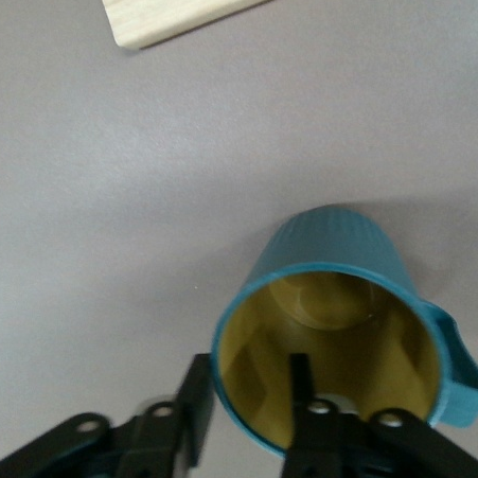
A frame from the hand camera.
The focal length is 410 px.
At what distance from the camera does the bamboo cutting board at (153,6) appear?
206 mm
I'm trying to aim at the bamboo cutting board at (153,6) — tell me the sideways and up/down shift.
51 mm to the left, 165 mm up
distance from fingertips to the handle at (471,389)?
96 mm
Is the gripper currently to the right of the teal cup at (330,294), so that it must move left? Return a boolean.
false
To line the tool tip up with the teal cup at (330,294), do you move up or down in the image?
up
